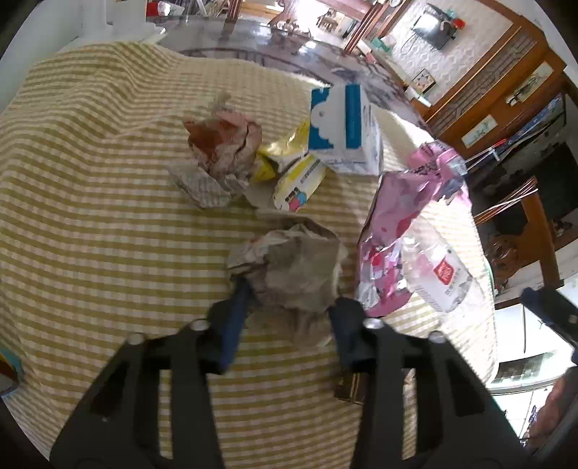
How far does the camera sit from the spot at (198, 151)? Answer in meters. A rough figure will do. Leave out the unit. 0.14
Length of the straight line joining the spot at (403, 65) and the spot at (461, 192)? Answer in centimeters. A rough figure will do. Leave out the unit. 346
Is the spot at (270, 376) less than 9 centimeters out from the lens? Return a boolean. False
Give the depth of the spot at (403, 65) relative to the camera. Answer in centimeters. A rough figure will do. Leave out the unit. 229
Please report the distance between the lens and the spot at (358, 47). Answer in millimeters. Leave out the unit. 2659
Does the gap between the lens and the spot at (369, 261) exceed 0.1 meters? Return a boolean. True
